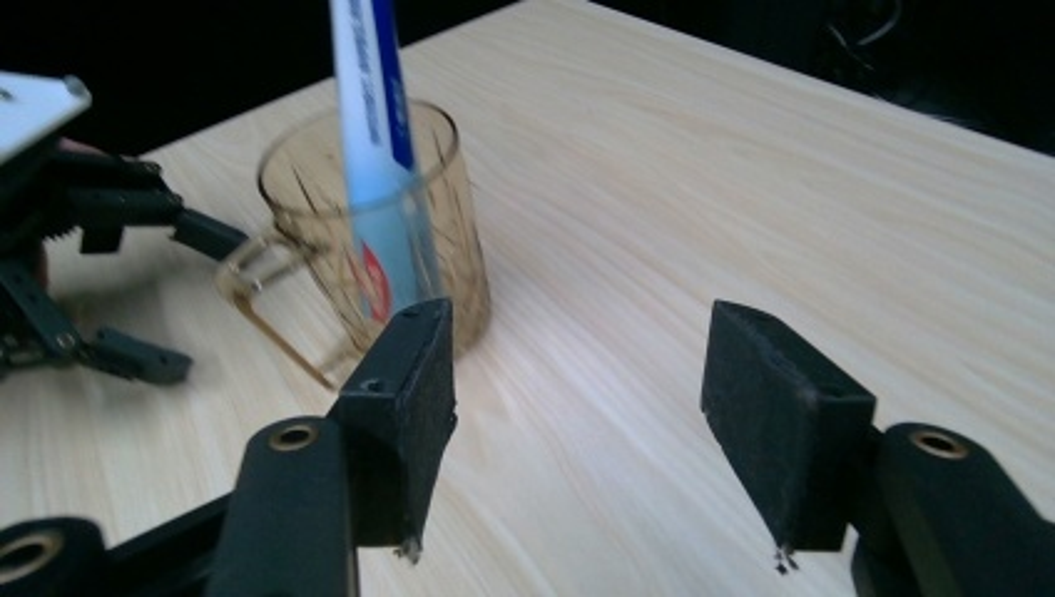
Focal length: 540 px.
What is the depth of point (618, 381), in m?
0.244
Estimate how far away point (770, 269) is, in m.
0.279
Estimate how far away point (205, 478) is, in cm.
23.3
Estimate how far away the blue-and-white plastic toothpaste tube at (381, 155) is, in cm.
18.5
